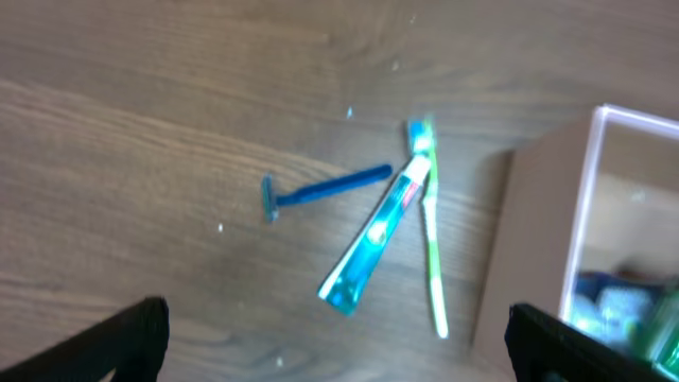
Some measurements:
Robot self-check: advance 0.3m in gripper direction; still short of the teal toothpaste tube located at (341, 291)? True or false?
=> false
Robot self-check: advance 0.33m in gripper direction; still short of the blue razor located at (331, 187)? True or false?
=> false
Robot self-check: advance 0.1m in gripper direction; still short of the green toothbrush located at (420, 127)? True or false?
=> true
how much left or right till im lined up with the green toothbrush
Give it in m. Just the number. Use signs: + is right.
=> 0.071
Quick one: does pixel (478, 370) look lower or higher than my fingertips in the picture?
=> lower
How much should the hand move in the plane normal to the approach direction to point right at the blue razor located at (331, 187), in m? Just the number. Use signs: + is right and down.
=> (-0.008, 0.057)
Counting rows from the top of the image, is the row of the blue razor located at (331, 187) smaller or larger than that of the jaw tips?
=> smaller
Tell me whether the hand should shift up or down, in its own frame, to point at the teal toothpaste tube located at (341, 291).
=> down
